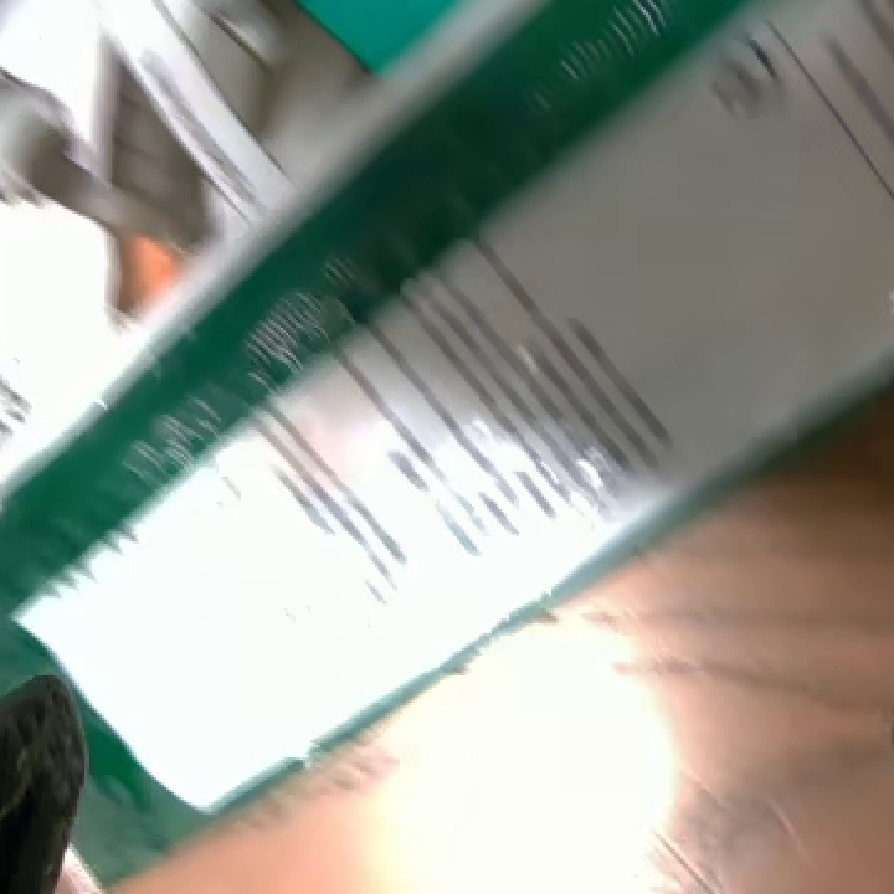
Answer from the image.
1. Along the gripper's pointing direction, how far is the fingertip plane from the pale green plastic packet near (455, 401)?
Roughly 4.2 cm ahead of the tips.
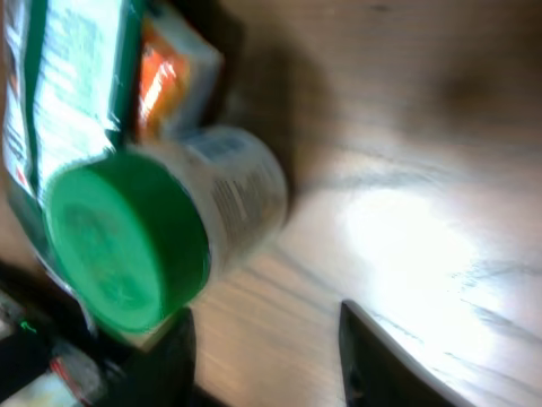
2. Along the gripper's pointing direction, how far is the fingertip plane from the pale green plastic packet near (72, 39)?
Roughly 9.4 cm ahead of the tips.
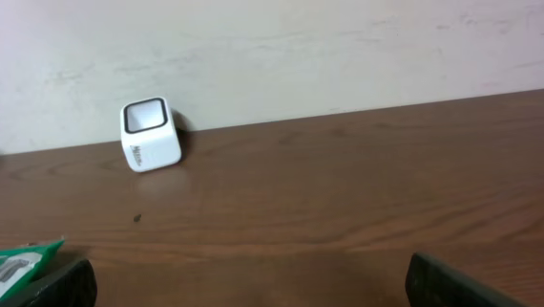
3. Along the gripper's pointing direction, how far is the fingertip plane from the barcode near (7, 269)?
Roughly 16.3 cm ahead of the tips.
